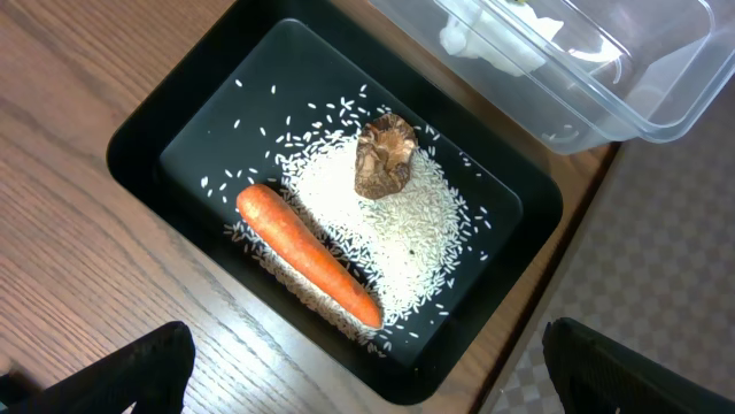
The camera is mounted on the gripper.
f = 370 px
How do I get the black tray at (287,44) to the location of the carrot at (267,212)? Answer in camera directions: left/right, up/down, forward/back. Give it in cm.
0.4 left; 13.2 down; 4.3 back
Is the carrot too wide to fit between the fingers when they open to 4 cm? Reply YES or NO.
NO
